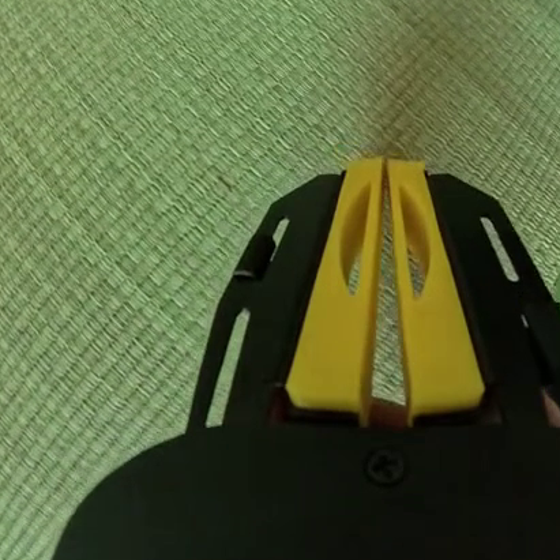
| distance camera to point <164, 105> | 12.6 in |
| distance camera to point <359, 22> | 12.7 in |
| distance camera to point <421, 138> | 13.3 in |
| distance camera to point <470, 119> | 13.4 in |
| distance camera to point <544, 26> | 13.2 in |
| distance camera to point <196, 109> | 12.7 in |
